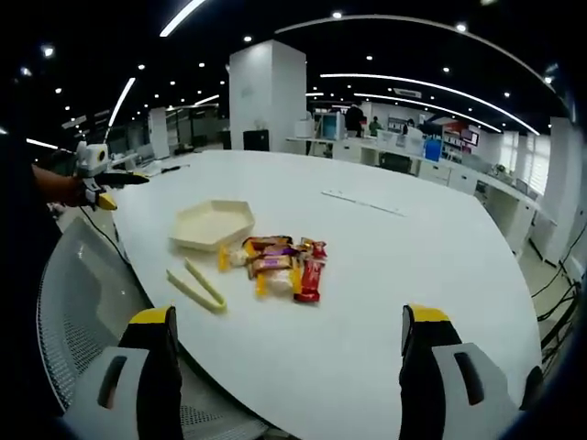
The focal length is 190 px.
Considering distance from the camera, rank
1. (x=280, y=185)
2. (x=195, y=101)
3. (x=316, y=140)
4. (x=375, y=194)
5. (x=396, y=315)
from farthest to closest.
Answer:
(x=195, y=101) > (x=316, y=140) > (x=280, y=185) > (x=375, y=194) > (x=396, y=315)

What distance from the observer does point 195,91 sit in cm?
441.4

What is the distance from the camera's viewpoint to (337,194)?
0.64 meters

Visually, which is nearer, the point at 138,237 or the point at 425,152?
the point at 138,237

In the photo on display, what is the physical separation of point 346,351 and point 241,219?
0.38m

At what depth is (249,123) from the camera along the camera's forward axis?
9.642ft

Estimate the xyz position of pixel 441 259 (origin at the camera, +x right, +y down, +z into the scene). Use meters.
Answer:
(0.334, 0.080, 0.326)

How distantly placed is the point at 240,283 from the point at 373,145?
2574 mm

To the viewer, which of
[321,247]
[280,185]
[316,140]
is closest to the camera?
[321,247]

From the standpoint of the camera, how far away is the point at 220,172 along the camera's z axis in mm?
941

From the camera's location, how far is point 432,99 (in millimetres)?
3944

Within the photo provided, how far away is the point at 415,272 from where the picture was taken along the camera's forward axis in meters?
0.30

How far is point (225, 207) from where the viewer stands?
1.680 ft

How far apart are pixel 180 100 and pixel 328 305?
22.242 ft

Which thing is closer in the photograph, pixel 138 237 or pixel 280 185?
pixel 138 237

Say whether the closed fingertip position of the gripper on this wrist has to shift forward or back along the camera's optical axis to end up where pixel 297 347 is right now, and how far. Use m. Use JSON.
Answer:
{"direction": "forward", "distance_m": 0.075}

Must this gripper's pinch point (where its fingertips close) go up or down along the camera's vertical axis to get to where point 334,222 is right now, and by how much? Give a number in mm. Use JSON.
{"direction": "up", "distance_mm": 59}

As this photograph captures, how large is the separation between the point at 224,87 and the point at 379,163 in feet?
15.46

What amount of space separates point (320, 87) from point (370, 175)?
234.46 inches

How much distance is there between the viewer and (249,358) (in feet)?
0.61

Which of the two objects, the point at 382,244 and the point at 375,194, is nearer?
the point at 382,244

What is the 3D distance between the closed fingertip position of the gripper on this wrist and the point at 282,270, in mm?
174

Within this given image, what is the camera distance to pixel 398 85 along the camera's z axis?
405.3 cm

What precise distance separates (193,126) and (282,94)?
3.90 meters

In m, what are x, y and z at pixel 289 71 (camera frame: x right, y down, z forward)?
(-0.010, -2.598, 2.572)

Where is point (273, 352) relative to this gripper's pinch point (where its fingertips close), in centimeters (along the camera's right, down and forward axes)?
(-3.1, 10.0, 6.9)

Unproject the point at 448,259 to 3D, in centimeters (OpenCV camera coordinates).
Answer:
(35.8, 8.2, 32.3)
